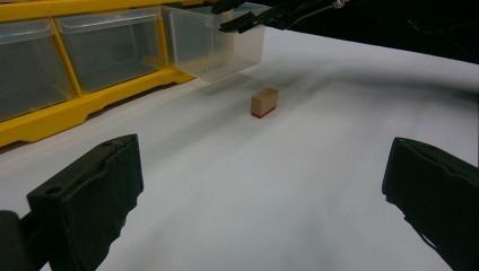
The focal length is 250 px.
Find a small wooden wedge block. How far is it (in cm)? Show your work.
Position in the image: (264, 98)
Endpoints: (264, 89), (264, 115)
Span in the image = 115 - 89 = 26 px
Actual span: about 3.1 cm
Distance from the camera = focal length * actual span / span in the image = 250 * 3.1 / 26 = 29.8 cm
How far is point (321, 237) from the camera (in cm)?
16.6
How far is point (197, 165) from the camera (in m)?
0.224
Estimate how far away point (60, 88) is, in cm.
25.8
